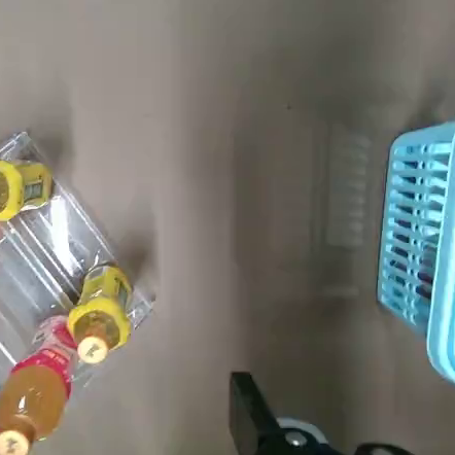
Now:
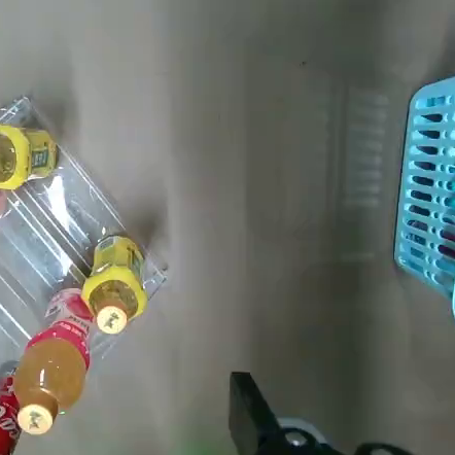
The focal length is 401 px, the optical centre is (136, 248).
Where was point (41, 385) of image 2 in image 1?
[21, 411]
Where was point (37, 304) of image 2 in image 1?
[26, 329]
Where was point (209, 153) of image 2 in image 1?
[198, 190]
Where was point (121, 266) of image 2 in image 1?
[107, 297]
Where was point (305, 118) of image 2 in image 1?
[290, 160]
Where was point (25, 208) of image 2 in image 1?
[18, 237]
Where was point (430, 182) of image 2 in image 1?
[408, 225]
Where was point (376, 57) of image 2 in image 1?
[357, 105]
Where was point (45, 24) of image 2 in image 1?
[46, 64]
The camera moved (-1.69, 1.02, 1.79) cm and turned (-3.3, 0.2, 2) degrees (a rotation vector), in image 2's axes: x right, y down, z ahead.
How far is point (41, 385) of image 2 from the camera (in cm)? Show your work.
Same point in image 1: (21, 411)
Lens distortion: small
Without the rotation = (21, 411) rotated by (3.3, -0.2, -2) degrees = (27, 389)
Disparity in x = 27 − 41 = -14 px
Pixels from centre = 27 − 136 = -109 px
Depth = (focal length × move right − pixels from centre × move ahead) / disparity = (401 × (-1.69) − (-109) × 1.79) / (-14) = (-677.69 − (-195.11)) / (-14) = -482.58 / (-14) = 34.5 cm
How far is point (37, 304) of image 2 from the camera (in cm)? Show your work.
Same point in image 1: (26, 329)
Lens distortion: small
Without the rotation = (26, 329) rotated by (3.3, -0.2, -2) degrees = (28, 309)
Disparity in x = 28 − 37 = -9 px, too small to triangulate
Depth ≈ 60.0 cm
